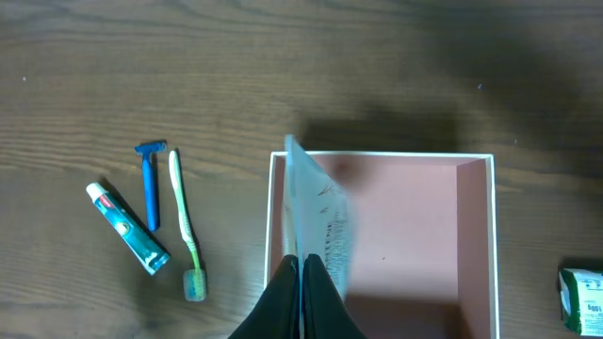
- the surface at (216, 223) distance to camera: 38.5 cm
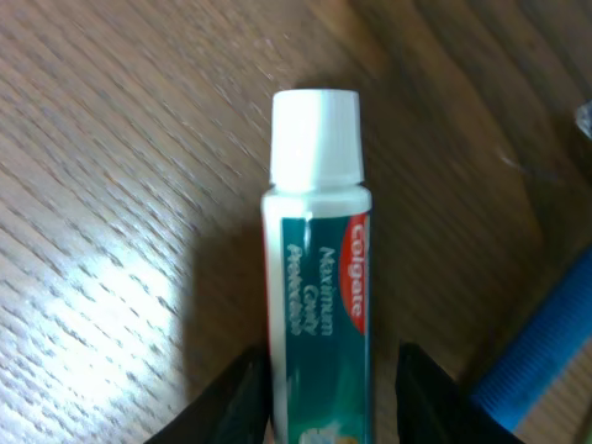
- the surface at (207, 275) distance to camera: 9.4 cm
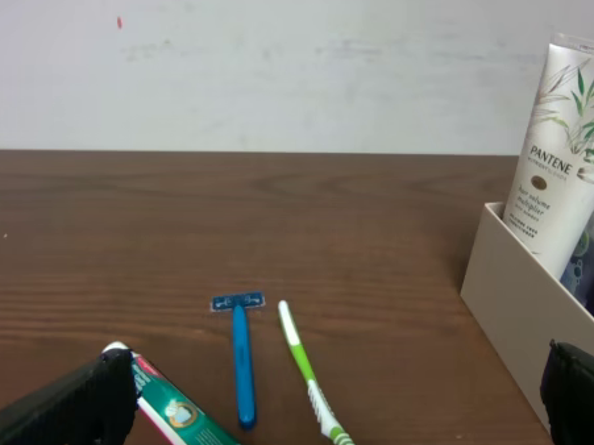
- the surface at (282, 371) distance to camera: 29.7 cm
